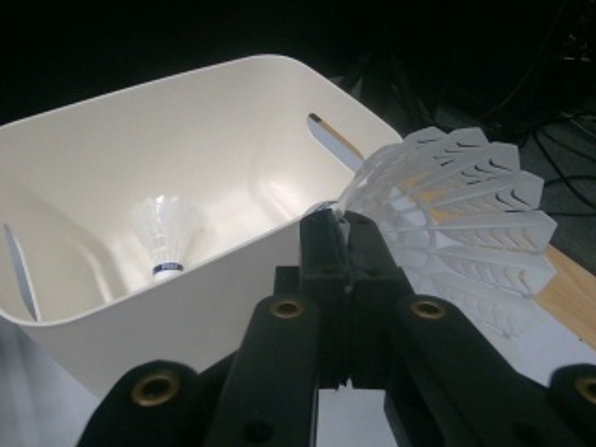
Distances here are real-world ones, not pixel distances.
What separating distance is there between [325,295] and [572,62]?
5.929 feet

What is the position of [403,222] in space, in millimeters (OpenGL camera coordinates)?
(43, 0, -168)

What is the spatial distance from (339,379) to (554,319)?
0.35 meters

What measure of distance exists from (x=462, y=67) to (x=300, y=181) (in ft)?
4.12

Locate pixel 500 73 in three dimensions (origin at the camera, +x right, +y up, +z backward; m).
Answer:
(0.668, 0.496, -1.337)

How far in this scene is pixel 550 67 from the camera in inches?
55.01

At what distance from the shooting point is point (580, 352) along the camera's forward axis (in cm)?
33.5

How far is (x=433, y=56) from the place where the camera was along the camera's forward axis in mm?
1416

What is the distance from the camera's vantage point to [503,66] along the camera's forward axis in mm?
1311

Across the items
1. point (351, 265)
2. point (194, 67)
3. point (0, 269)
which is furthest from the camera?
point (194, 67)

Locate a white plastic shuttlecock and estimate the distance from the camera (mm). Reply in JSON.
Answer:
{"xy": [460, 209], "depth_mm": 160}

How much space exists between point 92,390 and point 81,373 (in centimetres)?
2.9

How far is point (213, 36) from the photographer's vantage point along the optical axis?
126.9 centimetres

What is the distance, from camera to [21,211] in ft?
0.97

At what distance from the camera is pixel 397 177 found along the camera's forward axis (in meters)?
0.16

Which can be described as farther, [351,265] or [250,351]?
[351,265]

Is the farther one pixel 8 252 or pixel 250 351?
pixel 8 252

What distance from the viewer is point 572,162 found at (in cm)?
152.9
